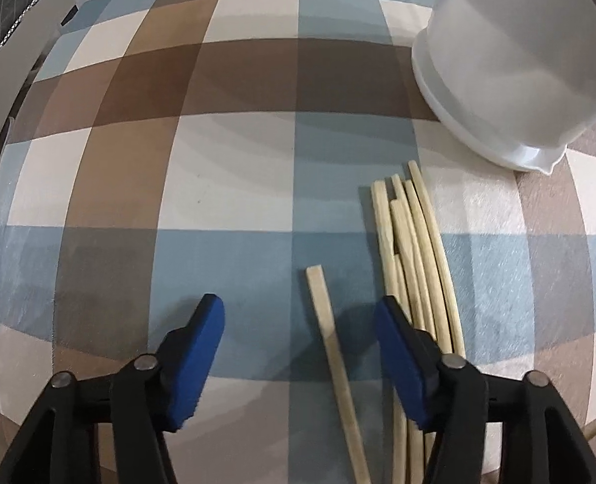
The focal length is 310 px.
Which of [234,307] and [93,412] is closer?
[93,412]

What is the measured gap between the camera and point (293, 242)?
0.427ft

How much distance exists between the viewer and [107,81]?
0.156 m

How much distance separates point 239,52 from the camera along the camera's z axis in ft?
0.520

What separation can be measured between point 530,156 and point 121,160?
21.3 cm

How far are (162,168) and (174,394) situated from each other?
11.0cm

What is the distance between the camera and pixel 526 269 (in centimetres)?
12.7

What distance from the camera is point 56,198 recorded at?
13.5 cm

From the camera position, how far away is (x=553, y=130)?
94 mm

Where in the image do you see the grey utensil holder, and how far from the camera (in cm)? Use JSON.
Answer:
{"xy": [522, 52], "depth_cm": 7.3}

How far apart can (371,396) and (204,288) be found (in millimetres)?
84

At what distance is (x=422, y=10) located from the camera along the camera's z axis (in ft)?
0.575

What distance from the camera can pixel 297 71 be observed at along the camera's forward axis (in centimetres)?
15.4

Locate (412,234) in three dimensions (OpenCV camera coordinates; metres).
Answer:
(0.050, -0.003, 0.128)

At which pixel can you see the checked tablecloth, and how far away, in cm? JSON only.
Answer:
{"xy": [225, 197], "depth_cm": 13.5}

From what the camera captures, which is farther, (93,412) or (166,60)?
(166,60)

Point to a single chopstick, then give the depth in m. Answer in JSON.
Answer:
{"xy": [334, 350], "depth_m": 0.117}

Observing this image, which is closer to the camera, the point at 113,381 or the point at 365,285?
the point at 113,381

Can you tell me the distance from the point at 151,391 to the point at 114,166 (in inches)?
4.80

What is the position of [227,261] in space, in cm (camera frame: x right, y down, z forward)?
(-3.0, 0.9, 12.8)
